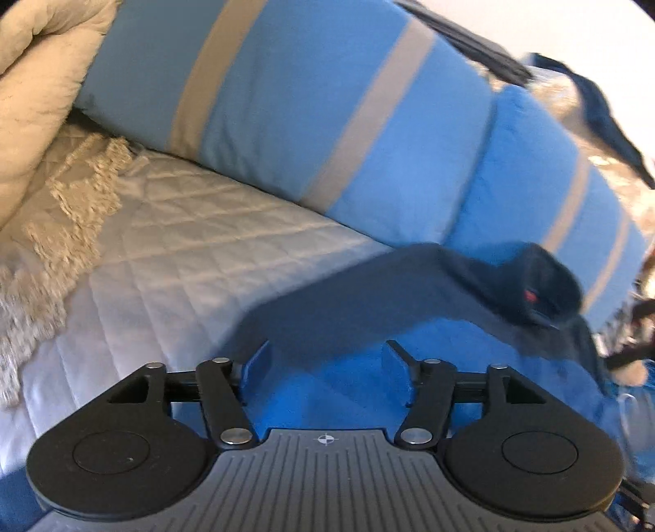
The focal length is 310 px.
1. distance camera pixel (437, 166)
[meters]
The depth is 0.388 meters.
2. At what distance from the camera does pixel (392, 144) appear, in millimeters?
Approximately 367 millimeters.
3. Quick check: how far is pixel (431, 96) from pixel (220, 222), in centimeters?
I'd say 32.5 centimeters.
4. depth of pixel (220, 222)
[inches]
Depth: 13.8 inches.
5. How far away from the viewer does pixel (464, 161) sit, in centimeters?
Maybe 39.7 centimeters.
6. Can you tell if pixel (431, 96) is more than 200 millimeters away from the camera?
yep
